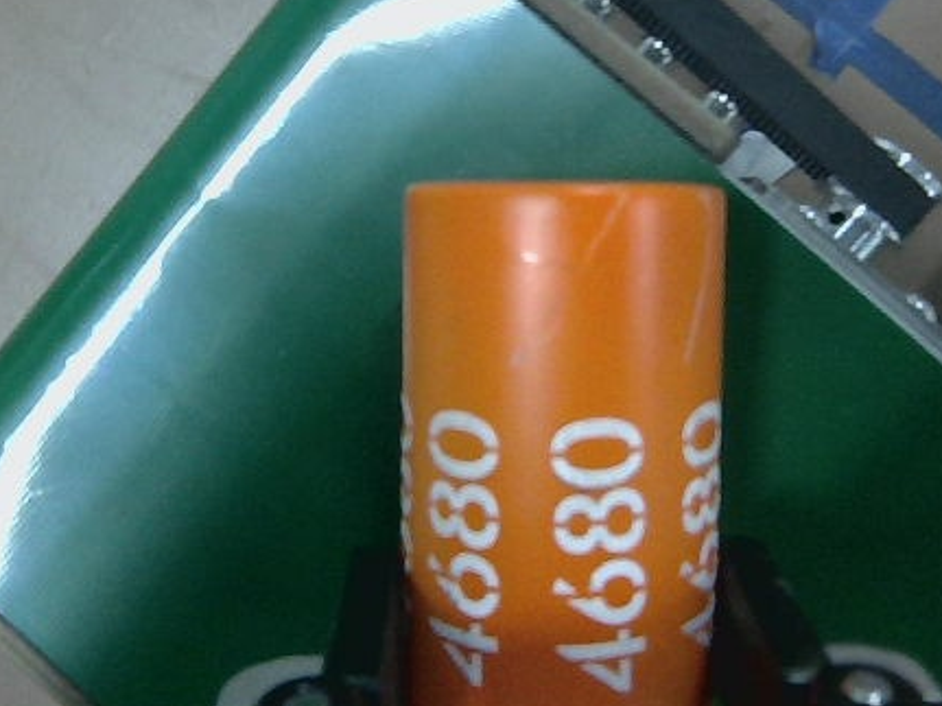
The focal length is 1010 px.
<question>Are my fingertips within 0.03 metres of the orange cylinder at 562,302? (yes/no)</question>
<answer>No</answer>
